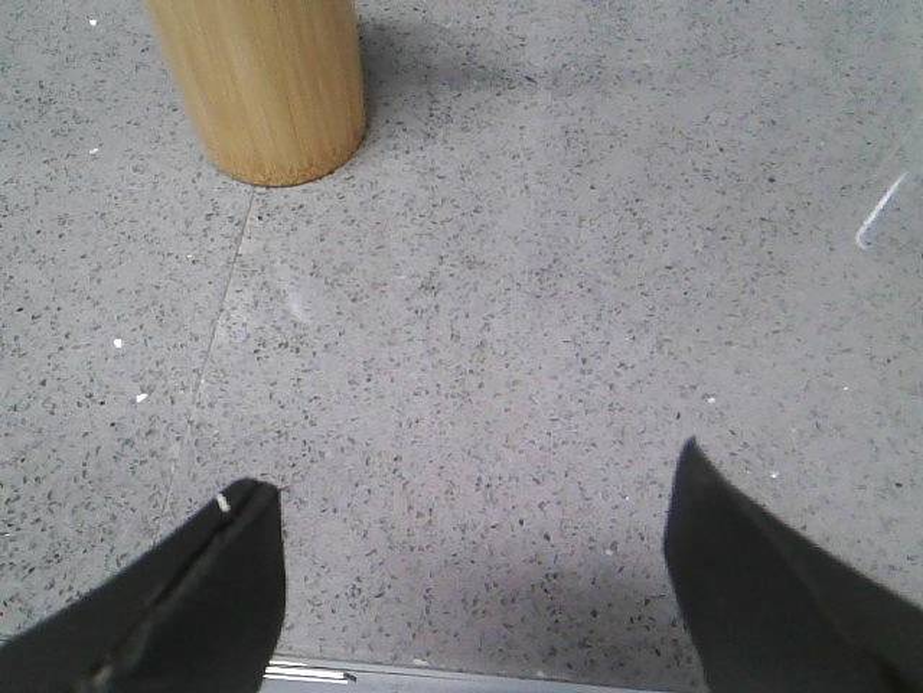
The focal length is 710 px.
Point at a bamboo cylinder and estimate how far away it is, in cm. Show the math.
Position in the image: (260, 85)
Opposite edges: (180, 93), (364, 93)
Size in pixels = 364 − 180 = 184 px
Physical size ≈ 7.7 cm
Depth = focal length × physical size ÷ size in pixels = 710 × 7.7 ÷ 184 = 29.7 cm
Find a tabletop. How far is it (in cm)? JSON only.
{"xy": [217, 332], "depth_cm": 29.2}
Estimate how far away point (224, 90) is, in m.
0.281
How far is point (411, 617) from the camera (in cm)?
24.0
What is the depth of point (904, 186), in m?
0.333
